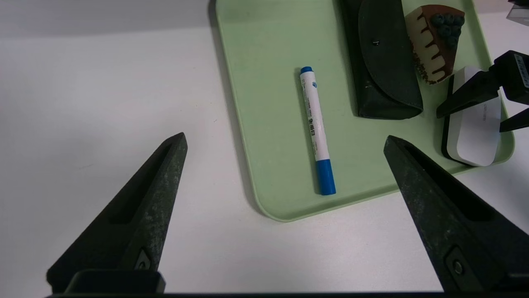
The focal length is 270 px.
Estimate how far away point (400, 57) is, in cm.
30.5
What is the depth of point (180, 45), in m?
0.285
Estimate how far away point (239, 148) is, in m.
0.284
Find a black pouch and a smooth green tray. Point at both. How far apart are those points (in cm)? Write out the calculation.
Black pouch: at (379, 44), depth ~ 30.6 cm
Smooth green tray: at (282, 34), depth ~ 31.5 cm
Offset across the image ~ 11.3 cm
Depth offset = 31.5 - 30.6 = 0.9 cm
Straight-line distance = sqrt(offset across the image**2 + depth offset**2) = sqrt(11.3**2 + 0.9**2) = 11.3 cm
